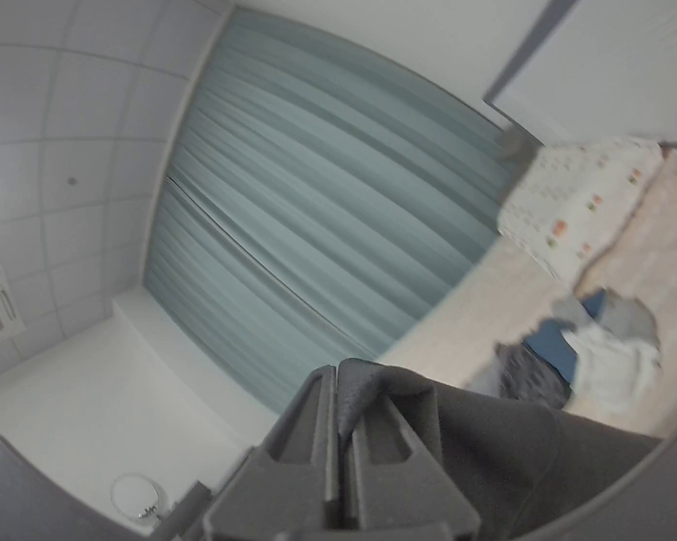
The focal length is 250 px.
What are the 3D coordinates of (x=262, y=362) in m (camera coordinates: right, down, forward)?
(-0.730, 0.913, 2.345)

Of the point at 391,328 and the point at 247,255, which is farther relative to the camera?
the point at 247,255

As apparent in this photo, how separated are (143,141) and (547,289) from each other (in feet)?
8.921

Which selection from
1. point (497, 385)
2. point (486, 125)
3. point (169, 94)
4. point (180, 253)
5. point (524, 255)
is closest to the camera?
point (497, 385)

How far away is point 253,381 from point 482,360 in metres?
2.482

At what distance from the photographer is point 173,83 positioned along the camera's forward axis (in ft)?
4.716

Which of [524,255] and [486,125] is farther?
[486,125]

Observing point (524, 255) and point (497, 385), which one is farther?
point (524, 255)

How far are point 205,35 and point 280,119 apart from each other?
1.086 metres

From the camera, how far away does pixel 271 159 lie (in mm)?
1609

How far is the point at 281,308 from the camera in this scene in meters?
2.010

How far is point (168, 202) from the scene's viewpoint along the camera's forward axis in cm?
212.0

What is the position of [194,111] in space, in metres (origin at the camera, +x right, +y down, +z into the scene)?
(-1.256, -1.340, 1.693)

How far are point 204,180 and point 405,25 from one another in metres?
1.865

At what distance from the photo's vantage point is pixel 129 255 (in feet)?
7.584

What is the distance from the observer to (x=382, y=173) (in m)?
1.412

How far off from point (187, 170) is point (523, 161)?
8.205ft

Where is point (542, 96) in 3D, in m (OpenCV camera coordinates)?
(0.659, -0.526, 0.535)

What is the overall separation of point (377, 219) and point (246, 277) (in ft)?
3.954

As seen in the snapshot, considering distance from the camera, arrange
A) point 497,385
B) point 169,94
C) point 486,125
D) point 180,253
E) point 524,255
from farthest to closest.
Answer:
point 180,253 > point 169,94 > point 486,125 > point 524,255 > point 497,385

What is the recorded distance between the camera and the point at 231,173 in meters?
1.760

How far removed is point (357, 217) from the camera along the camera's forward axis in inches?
61.26

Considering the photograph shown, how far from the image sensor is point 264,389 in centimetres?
251.6
